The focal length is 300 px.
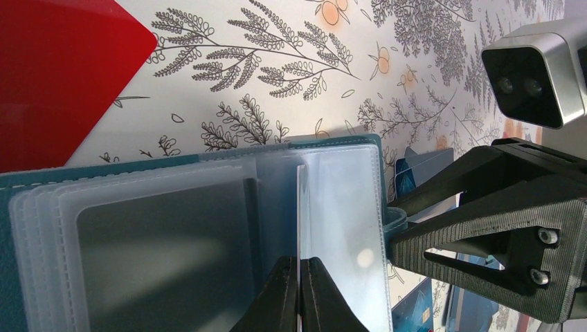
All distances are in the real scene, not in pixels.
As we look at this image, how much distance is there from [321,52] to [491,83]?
0.327ft

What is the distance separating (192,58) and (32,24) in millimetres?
41

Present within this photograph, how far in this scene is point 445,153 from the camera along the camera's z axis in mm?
227

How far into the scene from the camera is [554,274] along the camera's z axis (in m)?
0.130

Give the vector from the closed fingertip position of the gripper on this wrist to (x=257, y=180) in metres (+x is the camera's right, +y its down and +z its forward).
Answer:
(-0.016, -0.029, 0.017)

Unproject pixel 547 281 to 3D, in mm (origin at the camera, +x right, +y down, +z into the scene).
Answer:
(114, 52, 134)

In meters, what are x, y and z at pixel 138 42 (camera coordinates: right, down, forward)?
(-0.047, -0.037, 0.089)

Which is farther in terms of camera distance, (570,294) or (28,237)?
(570,294)

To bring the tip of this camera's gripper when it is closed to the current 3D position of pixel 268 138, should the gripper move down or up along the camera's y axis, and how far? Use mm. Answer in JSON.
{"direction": "up", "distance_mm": 45}

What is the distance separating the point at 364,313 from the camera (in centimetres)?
14.8

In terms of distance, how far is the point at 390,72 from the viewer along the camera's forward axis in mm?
177

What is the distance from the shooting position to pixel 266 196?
11.5 centimetres

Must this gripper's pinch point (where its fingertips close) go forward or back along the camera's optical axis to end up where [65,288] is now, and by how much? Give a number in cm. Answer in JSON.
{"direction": "back", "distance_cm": 2.0}

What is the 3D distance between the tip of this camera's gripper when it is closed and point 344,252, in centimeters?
4.5

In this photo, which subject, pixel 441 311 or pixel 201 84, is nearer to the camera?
pixel 201 84

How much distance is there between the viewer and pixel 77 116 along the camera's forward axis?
80mm

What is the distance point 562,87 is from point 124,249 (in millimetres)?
178

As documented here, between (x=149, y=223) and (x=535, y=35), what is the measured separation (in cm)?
17.5

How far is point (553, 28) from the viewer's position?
131 millimetres

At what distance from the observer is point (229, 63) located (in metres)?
0.109

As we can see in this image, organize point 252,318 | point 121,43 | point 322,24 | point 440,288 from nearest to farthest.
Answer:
point 252,318 < point 121,43 < point 322,24 < point 440,288

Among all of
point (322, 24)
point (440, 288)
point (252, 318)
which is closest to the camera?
point (252, 318)

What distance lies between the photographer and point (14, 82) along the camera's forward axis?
7.2 cm

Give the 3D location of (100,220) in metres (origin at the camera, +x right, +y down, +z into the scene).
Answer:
(-0.051, 0.015, 0.079)

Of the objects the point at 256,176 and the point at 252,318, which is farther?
the point at 256,176

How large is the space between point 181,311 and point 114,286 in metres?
0.023

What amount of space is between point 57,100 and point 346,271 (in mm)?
123
